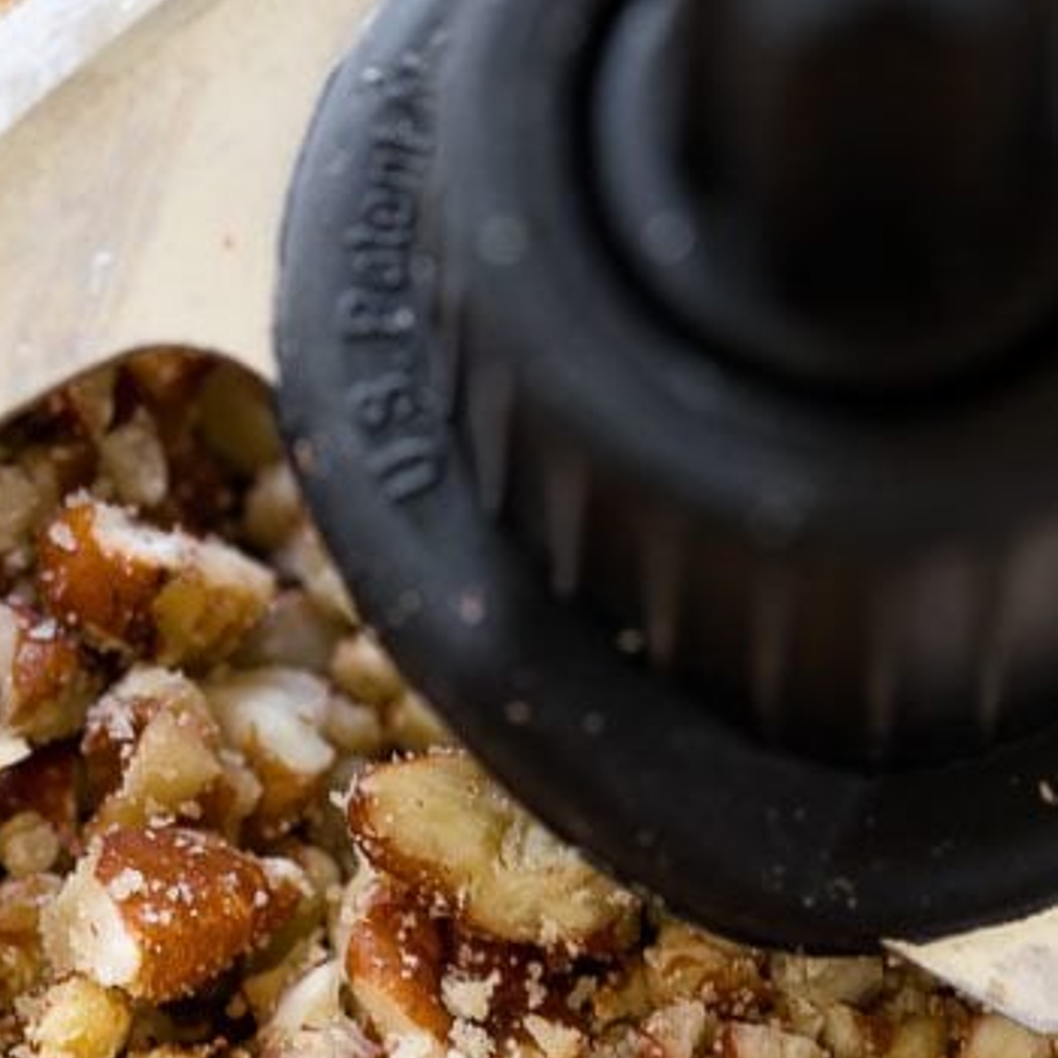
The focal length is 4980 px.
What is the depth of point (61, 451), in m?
0.254
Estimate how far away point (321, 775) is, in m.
0.251
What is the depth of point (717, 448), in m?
0.200
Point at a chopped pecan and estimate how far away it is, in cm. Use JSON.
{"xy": [482, 856], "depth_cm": 24.2}
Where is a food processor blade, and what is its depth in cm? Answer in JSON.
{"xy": [22, 261], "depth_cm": 23.0}
